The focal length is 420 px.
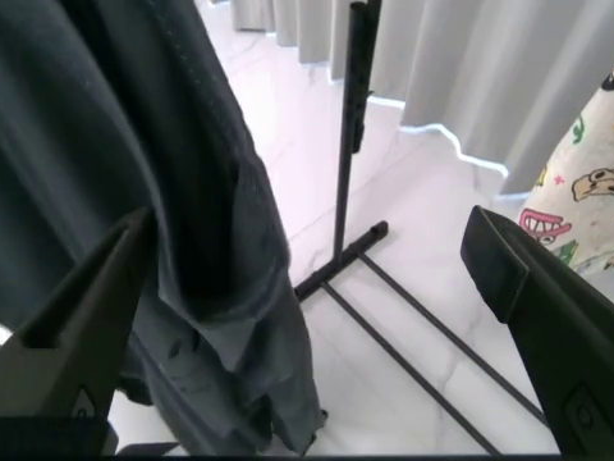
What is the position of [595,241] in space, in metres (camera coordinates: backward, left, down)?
(-0.490, -0.330, 0.012)

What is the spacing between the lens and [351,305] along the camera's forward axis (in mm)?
1114

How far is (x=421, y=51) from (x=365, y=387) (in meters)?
0.996

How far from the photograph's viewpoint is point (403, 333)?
3.508 feet

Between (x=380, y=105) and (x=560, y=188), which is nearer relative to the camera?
(x=560, y=188)

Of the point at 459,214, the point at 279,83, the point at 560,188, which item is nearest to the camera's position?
the point at 560,188

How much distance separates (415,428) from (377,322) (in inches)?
10.27

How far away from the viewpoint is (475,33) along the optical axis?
3.901 ft

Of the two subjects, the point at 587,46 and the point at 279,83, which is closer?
the point at 587,46

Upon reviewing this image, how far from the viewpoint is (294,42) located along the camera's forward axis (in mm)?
1720

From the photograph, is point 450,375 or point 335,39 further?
point 335,39

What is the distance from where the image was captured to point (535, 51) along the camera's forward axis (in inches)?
42.49

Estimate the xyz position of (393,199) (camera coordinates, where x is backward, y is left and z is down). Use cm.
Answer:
(-131.3, -26.7, -9.9)

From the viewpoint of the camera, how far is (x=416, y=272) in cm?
117.1

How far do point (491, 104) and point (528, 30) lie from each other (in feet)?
0.750

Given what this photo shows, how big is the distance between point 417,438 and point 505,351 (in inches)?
12.38

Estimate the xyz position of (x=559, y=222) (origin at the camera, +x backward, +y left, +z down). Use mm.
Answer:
(-473, -280, -9)

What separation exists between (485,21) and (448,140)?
0.396m

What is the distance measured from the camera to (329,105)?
155.3 cm

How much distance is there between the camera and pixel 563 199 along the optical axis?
45.3 centimetres

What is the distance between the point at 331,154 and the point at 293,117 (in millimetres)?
234

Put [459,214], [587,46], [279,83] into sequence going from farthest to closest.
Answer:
1. [279,83]
2. [459,214]
3. [587,46]

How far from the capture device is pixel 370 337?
1064 mm
